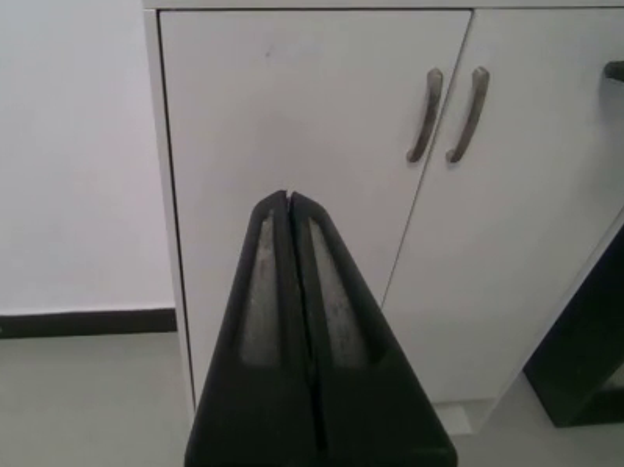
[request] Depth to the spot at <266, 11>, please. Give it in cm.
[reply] ~40.2cm.
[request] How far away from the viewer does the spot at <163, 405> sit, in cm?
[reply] ~99.0cm.
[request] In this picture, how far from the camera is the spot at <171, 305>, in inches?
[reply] ~41.5in.
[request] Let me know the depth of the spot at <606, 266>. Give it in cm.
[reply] ~90.9cm.
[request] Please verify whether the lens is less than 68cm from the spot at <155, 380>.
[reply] No.
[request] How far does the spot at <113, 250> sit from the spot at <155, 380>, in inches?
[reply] ~11.4in.
